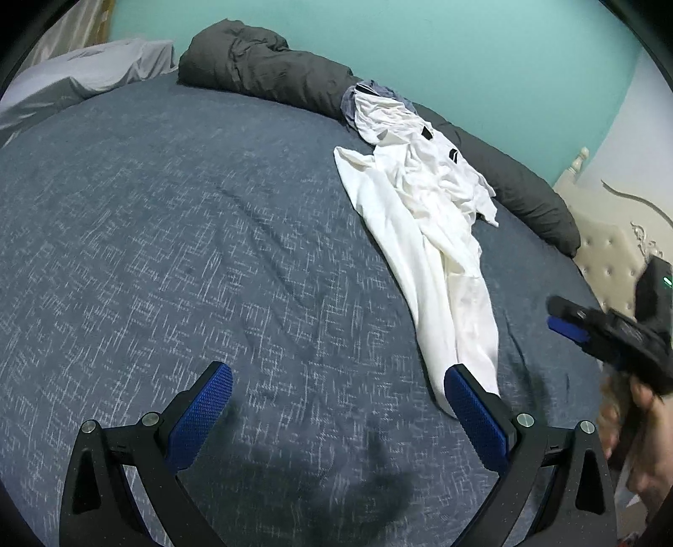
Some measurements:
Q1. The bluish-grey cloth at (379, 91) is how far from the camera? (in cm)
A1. 60.2 cm

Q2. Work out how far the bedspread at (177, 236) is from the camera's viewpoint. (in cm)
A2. 19.5 cm

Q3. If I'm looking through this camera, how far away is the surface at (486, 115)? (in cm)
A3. 82.3 cm

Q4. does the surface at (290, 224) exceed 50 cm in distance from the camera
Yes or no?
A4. no

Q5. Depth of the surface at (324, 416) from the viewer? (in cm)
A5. 16.4 cm

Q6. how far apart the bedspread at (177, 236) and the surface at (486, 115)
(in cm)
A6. 125.5 cm

